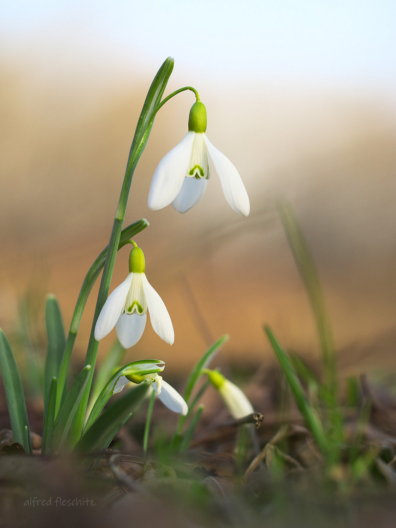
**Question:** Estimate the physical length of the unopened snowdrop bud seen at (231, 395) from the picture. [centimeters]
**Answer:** About 2.4 cm.

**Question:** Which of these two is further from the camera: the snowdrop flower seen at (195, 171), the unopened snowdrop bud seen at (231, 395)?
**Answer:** The unopened snowdrop bud.

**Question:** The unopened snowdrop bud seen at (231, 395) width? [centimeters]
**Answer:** About 0.8 cm.

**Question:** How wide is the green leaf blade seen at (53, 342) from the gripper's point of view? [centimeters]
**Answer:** About 0.6 cm.

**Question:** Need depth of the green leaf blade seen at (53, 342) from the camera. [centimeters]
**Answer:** About 20.7 cm.

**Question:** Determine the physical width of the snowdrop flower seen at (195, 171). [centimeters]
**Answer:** About 3.0 cm.

